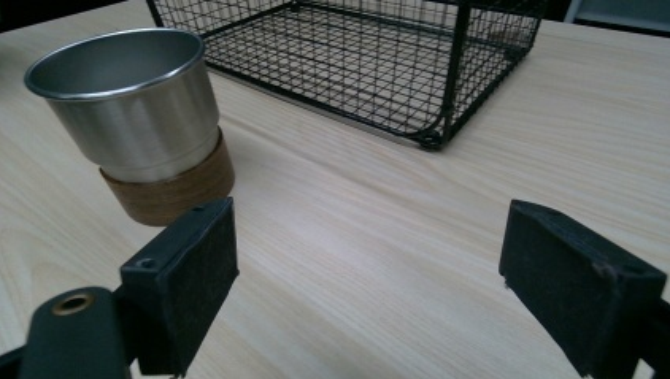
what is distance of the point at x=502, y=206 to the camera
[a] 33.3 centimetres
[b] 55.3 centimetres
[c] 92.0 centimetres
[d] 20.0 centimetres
[d] 20.0 centimetres
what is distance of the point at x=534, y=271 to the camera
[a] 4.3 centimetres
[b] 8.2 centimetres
[b] 8.2 centimetres
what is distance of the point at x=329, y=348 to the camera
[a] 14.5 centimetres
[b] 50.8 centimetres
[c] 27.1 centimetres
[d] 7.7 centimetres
[a] 14.5 centimetres
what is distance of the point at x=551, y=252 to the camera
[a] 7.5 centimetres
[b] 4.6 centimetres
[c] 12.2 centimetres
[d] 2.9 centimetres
[a] 7.5 centimetres
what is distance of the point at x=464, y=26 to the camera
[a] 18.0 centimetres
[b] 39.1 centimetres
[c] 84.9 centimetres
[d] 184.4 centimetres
[a] 18.0 centimetres
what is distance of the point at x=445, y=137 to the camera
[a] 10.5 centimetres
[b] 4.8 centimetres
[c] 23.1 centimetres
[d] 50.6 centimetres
[c] 23.1 centimetres
